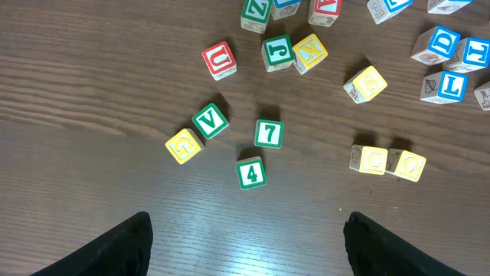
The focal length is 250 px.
Tell me how much farther the gripper must advance to line up with the green cube located at (210,121). I need it in inches.
7.4 inches

In this picture, the blue-edged cube located at (442,91) is left of the gripper or right?
Right

How far away is the yellow cube located at (184,145) from the hand's fingertips in inches?
7.8 inches

Tell me how much farther the gripper must advance to line up with the blue-edged cube located at (442,91). I need it in inches.
8.1 inches

What is the lateral distance, with direction, from the gripper tips to the green cube located at (210,121) in inches?
1.6 inches to the left

